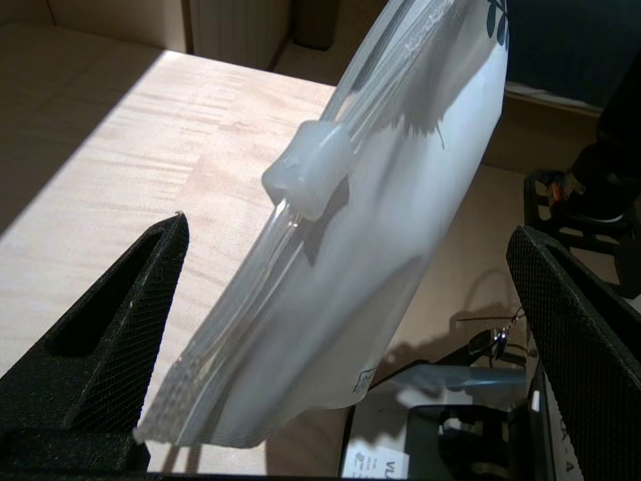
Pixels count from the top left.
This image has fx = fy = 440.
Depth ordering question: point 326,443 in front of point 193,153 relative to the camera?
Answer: yep
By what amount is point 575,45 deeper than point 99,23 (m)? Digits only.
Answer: 0.749
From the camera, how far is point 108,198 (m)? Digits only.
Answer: 0.274
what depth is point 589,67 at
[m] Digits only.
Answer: 1.163
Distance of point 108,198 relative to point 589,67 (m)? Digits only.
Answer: 1.301
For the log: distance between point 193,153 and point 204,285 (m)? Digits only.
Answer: 0.113
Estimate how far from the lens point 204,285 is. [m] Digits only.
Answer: 0.243
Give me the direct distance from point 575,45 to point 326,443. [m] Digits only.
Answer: 1.288
